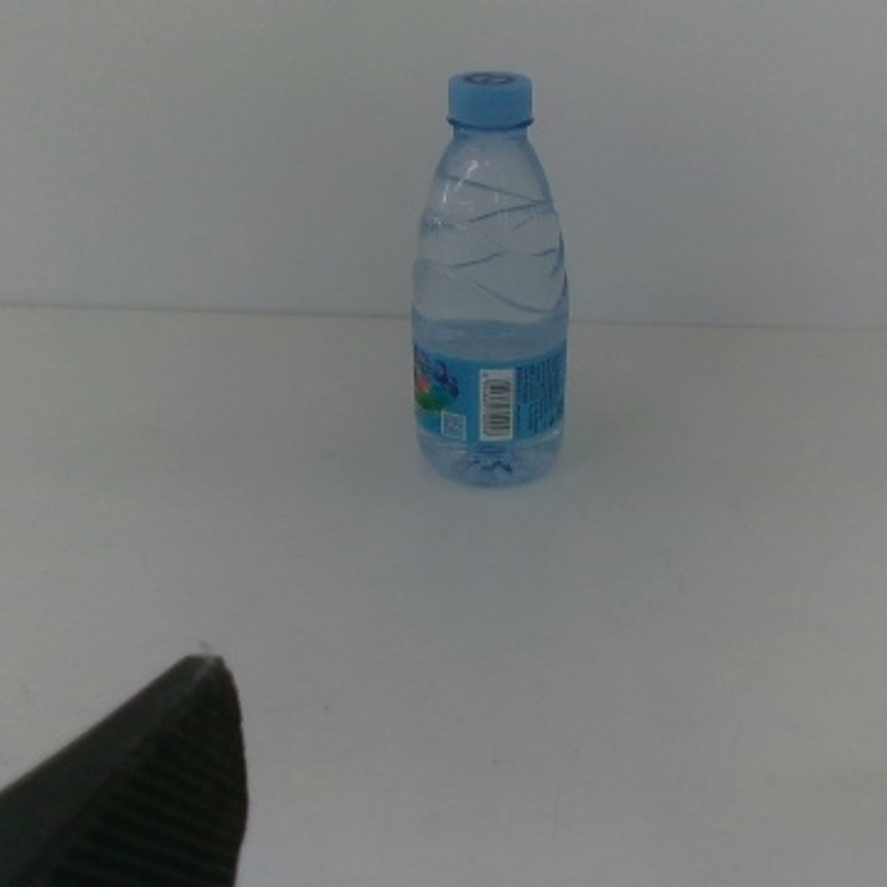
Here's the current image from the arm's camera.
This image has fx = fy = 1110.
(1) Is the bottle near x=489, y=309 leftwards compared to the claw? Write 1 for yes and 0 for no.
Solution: 1
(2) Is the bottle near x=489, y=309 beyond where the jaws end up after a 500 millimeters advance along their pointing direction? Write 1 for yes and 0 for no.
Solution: 0
